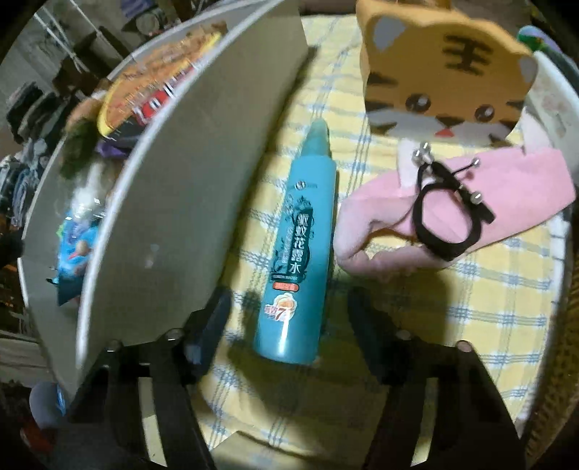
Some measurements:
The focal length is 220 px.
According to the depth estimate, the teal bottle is 121 millimetres from the camera.
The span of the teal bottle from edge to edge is 33 millimetres.
